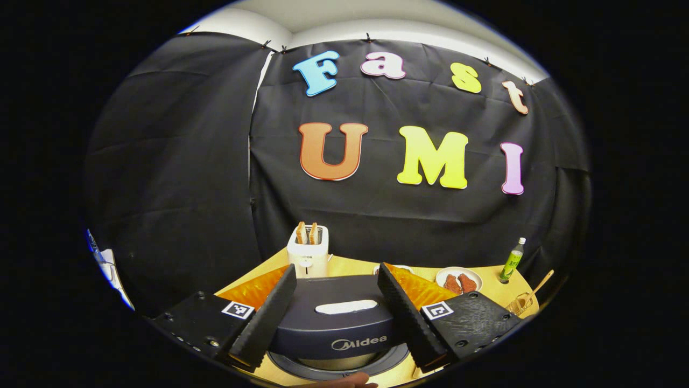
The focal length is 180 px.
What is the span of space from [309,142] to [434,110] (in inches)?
24.53

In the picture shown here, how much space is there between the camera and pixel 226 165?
0.665 m

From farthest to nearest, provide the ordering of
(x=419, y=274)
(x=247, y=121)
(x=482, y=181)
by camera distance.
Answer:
1. (x=247, y=121)
2. (x=482, y=181)
3. (x=419, y=274)

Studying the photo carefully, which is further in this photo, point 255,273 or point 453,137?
point 453,137

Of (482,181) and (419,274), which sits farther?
(482,181)

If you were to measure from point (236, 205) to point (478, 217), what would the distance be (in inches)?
47.40

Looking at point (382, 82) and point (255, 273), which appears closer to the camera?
point (255, 273)

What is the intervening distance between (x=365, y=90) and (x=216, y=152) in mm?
776

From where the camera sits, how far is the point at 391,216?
744mm

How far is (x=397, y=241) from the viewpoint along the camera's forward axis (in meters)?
0.752

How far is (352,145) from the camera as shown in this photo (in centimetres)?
73.5

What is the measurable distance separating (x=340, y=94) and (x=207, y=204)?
34.25 inches

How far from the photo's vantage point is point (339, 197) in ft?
2.493

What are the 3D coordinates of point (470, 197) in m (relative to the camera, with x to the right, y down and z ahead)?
(0.600, 0.012, 0.649)

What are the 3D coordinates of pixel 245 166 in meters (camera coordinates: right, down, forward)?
(-0.492, -0.166, 0.750)

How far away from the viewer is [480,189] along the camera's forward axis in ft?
2.055

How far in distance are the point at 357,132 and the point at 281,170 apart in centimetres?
40.3

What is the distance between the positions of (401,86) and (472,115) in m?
0.395

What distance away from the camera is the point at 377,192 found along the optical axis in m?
0.742

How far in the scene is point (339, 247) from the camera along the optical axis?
2.599ft

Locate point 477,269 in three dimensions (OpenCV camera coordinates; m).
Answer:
(0.590, 0.373, 0.515)

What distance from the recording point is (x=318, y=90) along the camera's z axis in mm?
708

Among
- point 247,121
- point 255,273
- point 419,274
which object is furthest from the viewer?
point 247,121
